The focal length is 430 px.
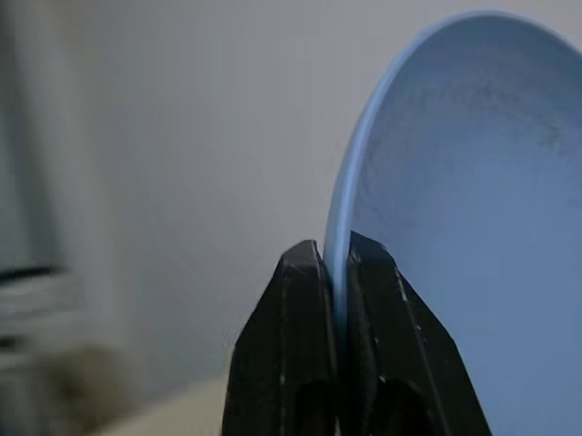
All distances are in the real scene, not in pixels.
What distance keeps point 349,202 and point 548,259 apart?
11.4 cm

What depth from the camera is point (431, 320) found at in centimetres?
6.7

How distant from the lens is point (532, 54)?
148 mm

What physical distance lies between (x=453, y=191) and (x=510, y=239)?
0.031 m

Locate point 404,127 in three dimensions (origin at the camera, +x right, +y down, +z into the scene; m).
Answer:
(0.033, -0.026, 0.123)

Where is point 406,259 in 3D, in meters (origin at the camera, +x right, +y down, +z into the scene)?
(0.032, 0.012, 0.119)

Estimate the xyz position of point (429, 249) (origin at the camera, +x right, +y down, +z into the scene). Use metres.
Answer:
(0.040, 0.009, 0.125)

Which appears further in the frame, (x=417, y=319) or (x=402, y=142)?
(x=402, y=142)

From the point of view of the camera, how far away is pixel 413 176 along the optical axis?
4.92 inches

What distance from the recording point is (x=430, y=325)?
0.067m

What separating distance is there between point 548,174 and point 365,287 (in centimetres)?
13.0

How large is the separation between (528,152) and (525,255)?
39mm

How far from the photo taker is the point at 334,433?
6.3cm

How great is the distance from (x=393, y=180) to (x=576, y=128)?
101 mm

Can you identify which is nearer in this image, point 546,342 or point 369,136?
point 369,136

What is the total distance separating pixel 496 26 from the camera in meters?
0.132

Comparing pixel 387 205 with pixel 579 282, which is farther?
pixel 579 282

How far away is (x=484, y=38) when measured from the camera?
13.2 centimetres

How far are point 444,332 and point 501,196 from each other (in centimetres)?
9.9

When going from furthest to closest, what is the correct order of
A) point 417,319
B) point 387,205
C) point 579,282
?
point 579,282 → point 387,205 → point 417,319

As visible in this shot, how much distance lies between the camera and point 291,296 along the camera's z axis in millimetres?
68

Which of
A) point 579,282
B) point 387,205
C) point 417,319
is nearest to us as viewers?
point 417,319

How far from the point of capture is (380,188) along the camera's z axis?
11.5 cm
